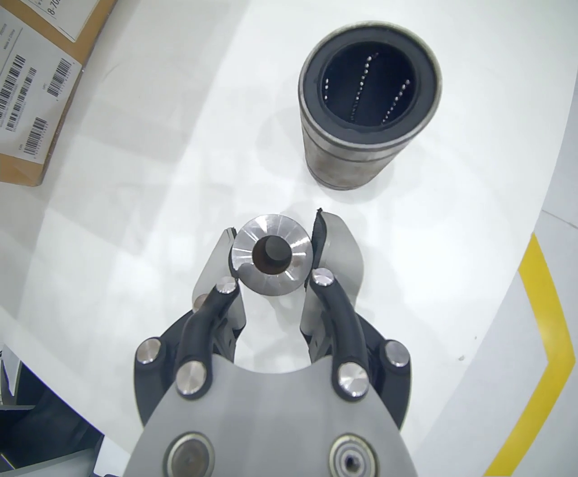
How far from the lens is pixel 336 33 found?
0.254 feet

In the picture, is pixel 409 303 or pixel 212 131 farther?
pixel 212 131

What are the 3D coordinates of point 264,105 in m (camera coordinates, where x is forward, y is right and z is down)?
(0.154, -0.010, -0.091)

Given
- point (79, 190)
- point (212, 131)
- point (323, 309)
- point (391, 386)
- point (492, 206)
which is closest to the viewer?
point (391, 386)

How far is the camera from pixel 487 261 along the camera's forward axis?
12.5cm

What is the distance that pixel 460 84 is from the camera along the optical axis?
0.129m

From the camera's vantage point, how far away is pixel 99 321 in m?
0.178

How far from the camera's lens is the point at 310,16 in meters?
0.149

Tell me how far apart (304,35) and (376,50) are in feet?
0.341

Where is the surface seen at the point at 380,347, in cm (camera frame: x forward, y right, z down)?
(7.0, 3.4, 3.9)

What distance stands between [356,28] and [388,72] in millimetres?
21

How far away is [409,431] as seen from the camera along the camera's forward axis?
0.132 metres

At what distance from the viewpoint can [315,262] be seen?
10.3cm

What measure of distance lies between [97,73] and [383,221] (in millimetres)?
277

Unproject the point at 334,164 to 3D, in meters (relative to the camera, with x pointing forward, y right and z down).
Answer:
(0.098, 0.025, -0.030)

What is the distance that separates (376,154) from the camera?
0.259ft

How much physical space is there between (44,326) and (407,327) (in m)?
0.312

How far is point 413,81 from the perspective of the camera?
7.4 cm

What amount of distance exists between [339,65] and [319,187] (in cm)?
7.3

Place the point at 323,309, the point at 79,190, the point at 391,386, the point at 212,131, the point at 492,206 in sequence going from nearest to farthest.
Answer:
1. the point at 391,386
2. the point at 323,309
3. the point at 492,206
4. the point at 212,131
5. the point at 79,190

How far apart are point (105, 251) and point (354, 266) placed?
0.197 metres

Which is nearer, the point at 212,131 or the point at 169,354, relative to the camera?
the point at 169,354

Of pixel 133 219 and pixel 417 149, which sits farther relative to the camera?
pixel 133 219
